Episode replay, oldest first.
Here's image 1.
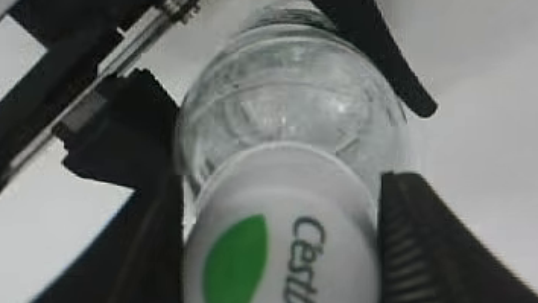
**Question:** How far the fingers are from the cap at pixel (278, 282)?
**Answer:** 0.3 in

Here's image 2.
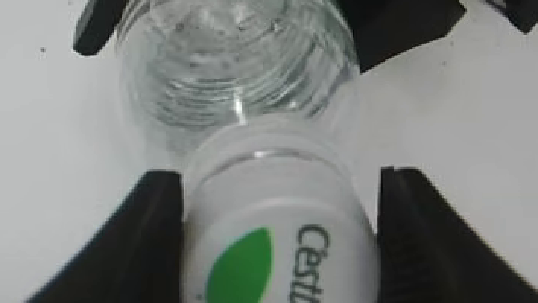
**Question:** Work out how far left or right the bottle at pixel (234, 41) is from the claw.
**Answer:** left by 0.4 in

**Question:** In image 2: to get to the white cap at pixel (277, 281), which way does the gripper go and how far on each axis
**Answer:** left by 0.0 in, down by 0.1 in, back by 0.3 in

